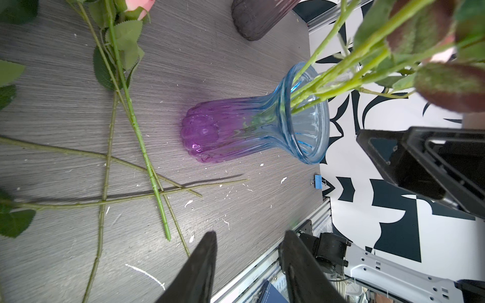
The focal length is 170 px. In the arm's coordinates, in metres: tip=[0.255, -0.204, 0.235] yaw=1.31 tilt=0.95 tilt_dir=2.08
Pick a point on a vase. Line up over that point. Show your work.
Vase: at (256, 15)
Spot straight below the gripper: (139, 198)
Error right in the picture ≈ 0.180 m
Error up in the picture ≈ 0.351 m
Picture right, in the arm's axes = (cos(yaw), sin(yaw)) = (cos(1.31), sin(1.31)) = (0.258, 0.966)
Picture up, in the arm's axes = (-sin(yaw), cos(yaw)) = (-0.966, 0.258)
Move = error right * picture right + error up * picture up = 0.180 * (0.258, 0.966) + 0.351 * (-0.966, 0.258) = (-0.293, 0.264) m
Target = tip + move = (0.255, -0.204) + (-0.293, 0.264) = (-0.038, 0.060) m
Length of the move = sqrt((-0.293)^2 + 0.264^2) = 0.394 m
Lined up before the move (within 0.02 m)? 0.394 >= 0.02, so no
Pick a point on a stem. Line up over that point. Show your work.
Stem: at (81, 153)
Spot straight below the gripper: (139, 198)
Error right in the picture ≈ -0.065 m
Error up in the picture ≈ 0.058 m
Picture right, in the arm's axes = (cos(yaw), sin(yaw)) = (cos(1.31), sin(1.31)) = (0.258, 0.966)
Picture up, in the arm's axes = (-sin(yaw), cos(yaw)) = (-0.966, 0.258)
Move = error right * picture right + error up * picture up = -0.065 * (0.258, 0.966) + 0.058 * (-0.966, 0.258) = (-0.073, -0.048) m
Target = tip + move = (0.255, -0.204) + (-0.073, -0.048) = (0.182, -0.252) m
Length of the move = sqrt((-0.073)^2 + (-0.048)^2) = 0.087 m
Lined up before the move (within 0.02 m)? 0.087 >= 0.02, so no
